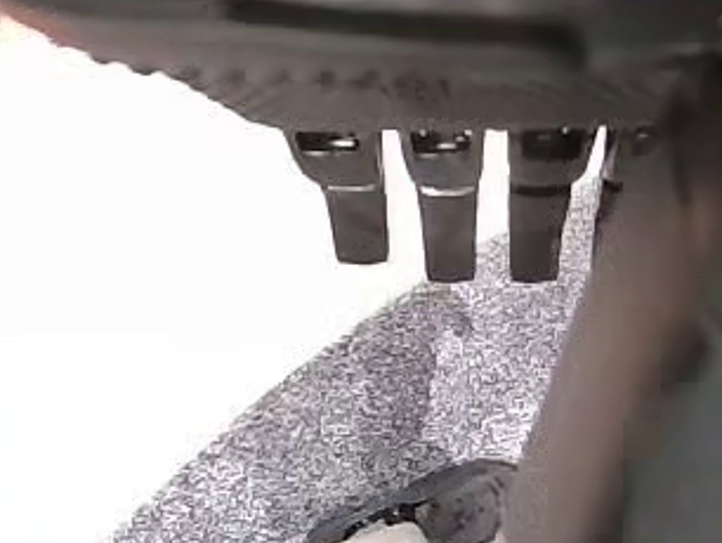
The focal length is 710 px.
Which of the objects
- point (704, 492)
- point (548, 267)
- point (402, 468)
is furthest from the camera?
point (402, 468)

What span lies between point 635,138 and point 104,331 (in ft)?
1.98

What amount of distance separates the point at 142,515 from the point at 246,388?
12.1 cm

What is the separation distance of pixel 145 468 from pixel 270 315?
15.2 centimetres

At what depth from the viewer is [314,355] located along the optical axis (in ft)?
2.02

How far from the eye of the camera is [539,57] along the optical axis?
6.0 centimetres

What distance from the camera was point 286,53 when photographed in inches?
2.70

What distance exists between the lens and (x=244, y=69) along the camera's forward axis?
7.5 centimetres

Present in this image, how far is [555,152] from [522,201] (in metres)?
0.03

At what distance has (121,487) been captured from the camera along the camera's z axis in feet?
1.97

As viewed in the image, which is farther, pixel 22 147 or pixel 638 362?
pixel 22 147

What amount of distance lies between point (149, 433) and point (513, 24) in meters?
0.60

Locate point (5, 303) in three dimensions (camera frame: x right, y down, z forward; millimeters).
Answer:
(-276, 27, 640)

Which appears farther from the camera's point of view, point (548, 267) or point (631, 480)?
point (548, 267)

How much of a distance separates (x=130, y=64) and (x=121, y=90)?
648mm

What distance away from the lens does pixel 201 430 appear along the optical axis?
0.61 meters

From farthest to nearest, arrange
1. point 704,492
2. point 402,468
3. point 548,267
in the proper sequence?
point 402,468 → point 548,267 → point 704,492

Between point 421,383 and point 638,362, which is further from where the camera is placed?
point 421,383

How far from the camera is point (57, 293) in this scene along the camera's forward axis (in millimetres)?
640

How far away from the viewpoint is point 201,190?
65.6cm

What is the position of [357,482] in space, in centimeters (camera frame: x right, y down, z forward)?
(-0.2, 17.2, 58.6)

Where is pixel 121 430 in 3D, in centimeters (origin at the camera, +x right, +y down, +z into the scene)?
(-18.4, 12.7, 61.1)

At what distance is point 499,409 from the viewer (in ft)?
1.95
